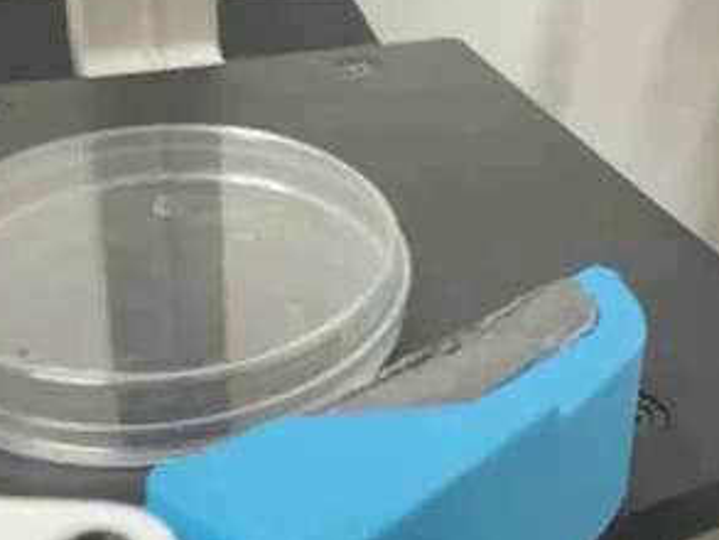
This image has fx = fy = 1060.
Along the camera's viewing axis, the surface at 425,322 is 21.1 cm out.
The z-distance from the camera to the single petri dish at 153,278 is 20.5 cm.
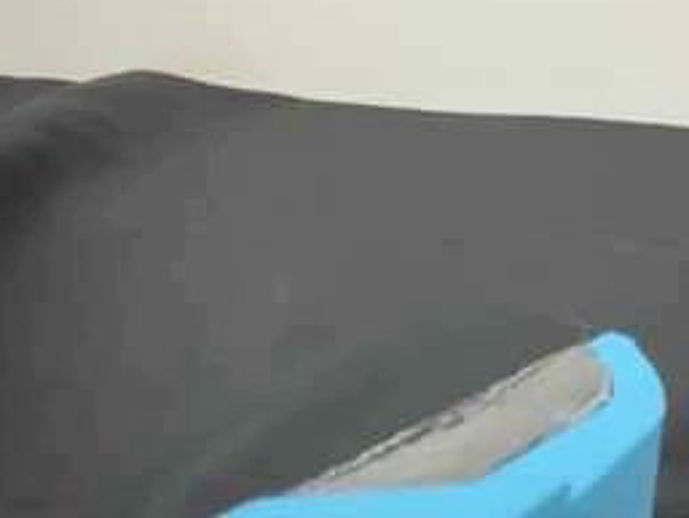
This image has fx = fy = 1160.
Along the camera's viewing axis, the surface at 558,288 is 70.3 cm out.
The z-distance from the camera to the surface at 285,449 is 55.0 cm.
